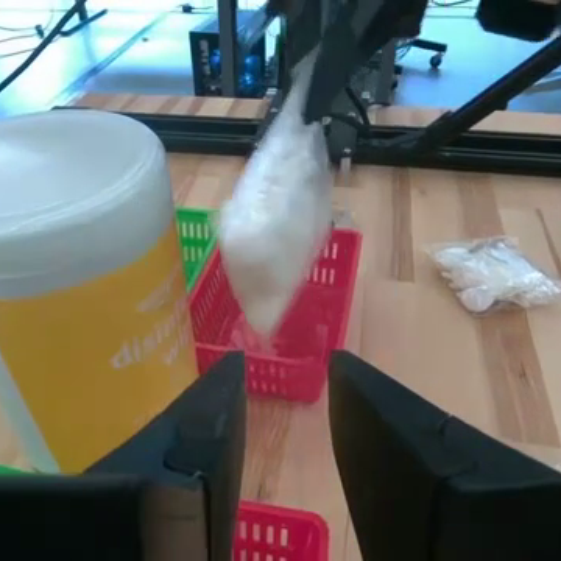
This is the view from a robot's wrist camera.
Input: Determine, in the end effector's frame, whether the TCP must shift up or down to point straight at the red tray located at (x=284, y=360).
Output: Down
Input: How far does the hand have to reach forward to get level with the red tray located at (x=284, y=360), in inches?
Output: 7.6 in
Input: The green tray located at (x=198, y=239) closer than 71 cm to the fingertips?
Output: Yep
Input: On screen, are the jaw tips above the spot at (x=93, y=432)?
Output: Yep
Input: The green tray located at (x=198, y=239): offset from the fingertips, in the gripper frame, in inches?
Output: 2.2 in to the left, 2.4 in down, 13.7 in forward
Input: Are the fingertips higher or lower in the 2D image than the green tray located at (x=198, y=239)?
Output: Lower
